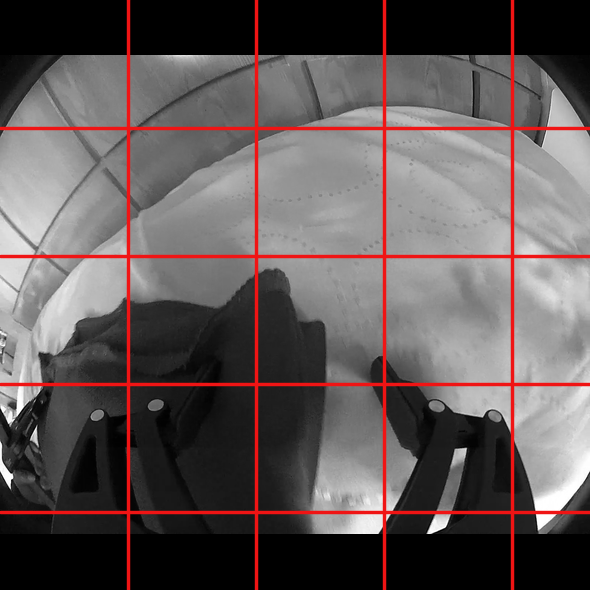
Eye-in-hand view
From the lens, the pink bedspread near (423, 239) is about 13.3 cm away.
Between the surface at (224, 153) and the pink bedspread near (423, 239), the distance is 35.3 cm.
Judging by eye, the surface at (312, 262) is 15.0 cm from the camera.
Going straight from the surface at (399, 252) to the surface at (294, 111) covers 32.0 cm.
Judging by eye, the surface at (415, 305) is 11.5 cm from the camera.
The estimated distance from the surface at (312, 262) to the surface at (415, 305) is 7.2 cm.
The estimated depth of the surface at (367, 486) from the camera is 7.7 cm.
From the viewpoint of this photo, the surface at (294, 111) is 27.3 cm away.
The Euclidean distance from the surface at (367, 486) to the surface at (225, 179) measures 31.8 cm.
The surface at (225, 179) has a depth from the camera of 24.6 cm.
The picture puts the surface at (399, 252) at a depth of 13.4 cm.
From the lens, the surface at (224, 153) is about 31.8 cm away.
